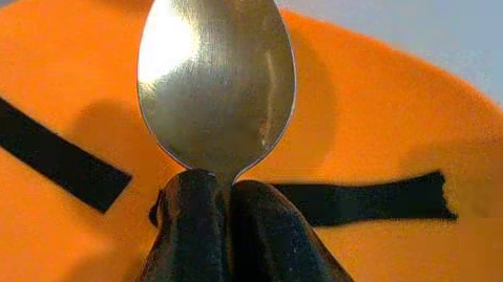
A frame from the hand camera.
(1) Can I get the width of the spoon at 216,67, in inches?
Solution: approximately 1.9 in
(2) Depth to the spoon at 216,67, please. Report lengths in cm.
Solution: approximately 11.5 cm
